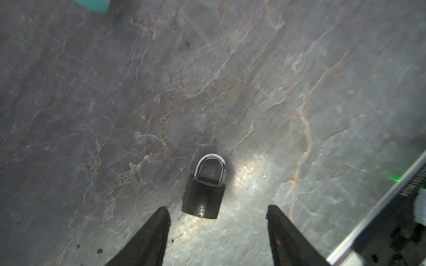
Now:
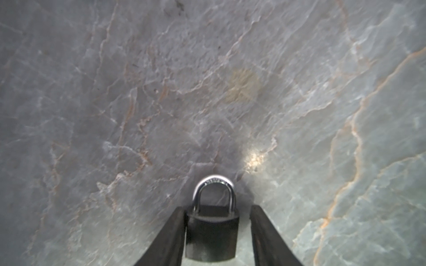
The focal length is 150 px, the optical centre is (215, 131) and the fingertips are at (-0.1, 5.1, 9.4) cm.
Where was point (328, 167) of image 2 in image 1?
[289, 142]
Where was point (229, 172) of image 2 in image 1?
[224, 149]
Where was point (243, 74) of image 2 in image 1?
[228, 83]
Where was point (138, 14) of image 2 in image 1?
[161, 49]
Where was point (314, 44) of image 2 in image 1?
[270, 65]
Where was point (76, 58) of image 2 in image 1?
[120, 76]
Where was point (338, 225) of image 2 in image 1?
[302, 184]
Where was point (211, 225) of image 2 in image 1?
[206, 188]
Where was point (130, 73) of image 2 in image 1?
[156, 85]
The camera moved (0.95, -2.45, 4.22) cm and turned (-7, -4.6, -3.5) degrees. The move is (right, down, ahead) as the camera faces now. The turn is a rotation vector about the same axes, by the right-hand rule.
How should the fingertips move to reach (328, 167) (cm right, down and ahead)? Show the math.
Same point in image 1: (289, 142)
Lens distortion: small
Without the rotation = (289, 142) rotated by (7, 4.6, 3.5) degrees = (304, 129)
Parallax in y = 129 − 167 = -38 px
Pixels from centre = 129 − 131 = -2 px
Depth = (focal length × move down − pixels from centre × move ahead) / parallax = (150 × (-2.45) − (-2) × 4.22) / (-38) = (-367.5 − (-8.44)) / (-38) = -359.06 / (-38) = 9.4 cm
Right of the camera = (x − centre x) × depth / focal length = (328 − 215) × 9.4 / 150 = 7.1 cm
Down from the camera = (y − centre y) × depth / focal length = (167 − 131) × 9.4 / 150 = 2.3 cm
Offset = (right, down, depth) − fingertips = (7.1, 2.3, 9.4) − (-0.1, 5.1, 9.4) = (7.2, -2.8, 0.0) cm
If I closed now, would that point be between the fingertips? no
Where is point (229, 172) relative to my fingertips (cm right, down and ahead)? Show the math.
Same point in image 1: (224, 149)
Lens distortion: small
Without the rotation = (224, 149) rotated by (7, 4.6, 3.5) degrees = (236, 132)
Parallax in y = 132 − 172 = -40 px
Pixels from centre = 132 − 131 = 1 px
Depth = (focal length × move down − pixels from centre × move ahead) / parallax = (150 × (-2.45) − 1 × 4.22) / (-40) = (-367.5 − 4.22) / (-40) = -371.72 / (-40) = 9.3 cm
Right of the camera = (x − centre x) × depth / focal length = (229 − 215) × 9.3 / 150 = 0.9 cm
Down from the camera = (y − centre y) × depth / focal length = (172 − 131) × 9.3 / 150 = 2.5 cm
Offset = (right, down, depth) − fingertips = (0.9, 2.5, 9.3) − (-0.1, 5.1, 9.4) = (1.0, -2.6, -0.1) cm
If I closed now, would that point be between the fingertips? no
